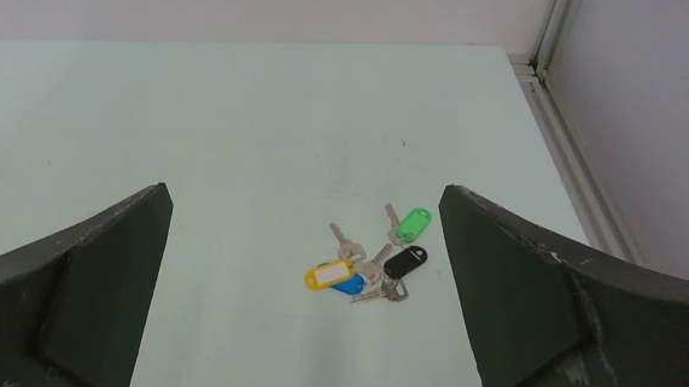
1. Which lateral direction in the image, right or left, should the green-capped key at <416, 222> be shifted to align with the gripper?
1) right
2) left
2) left
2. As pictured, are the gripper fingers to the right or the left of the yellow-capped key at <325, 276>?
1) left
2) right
1) left
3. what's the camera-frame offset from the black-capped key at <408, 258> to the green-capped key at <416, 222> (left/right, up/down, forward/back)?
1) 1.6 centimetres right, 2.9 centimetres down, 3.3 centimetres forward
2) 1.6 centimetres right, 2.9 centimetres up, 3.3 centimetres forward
2) 1.6 centimetres right, 2.9 centimetres up, 3.3 centimetres forward
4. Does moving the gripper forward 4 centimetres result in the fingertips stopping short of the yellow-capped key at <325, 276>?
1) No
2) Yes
2) Yes
